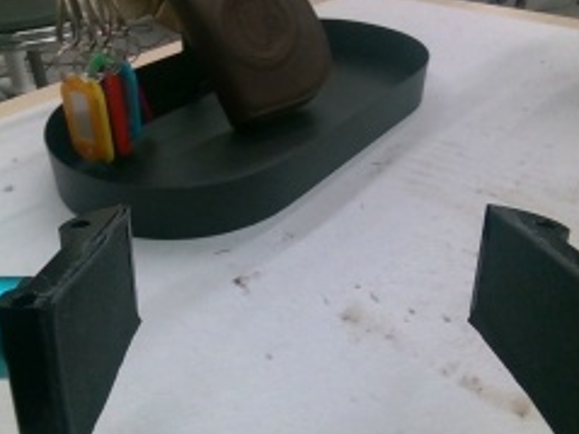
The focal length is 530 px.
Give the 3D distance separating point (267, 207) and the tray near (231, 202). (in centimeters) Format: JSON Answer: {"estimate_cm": 2}
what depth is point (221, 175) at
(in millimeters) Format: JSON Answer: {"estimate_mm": 306}
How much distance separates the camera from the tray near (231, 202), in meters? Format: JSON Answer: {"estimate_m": 0.25}
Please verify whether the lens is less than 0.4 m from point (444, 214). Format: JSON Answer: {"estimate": true}
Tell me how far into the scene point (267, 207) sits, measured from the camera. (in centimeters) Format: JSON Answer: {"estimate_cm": 27}
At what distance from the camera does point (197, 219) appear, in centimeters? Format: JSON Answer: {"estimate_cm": 25}
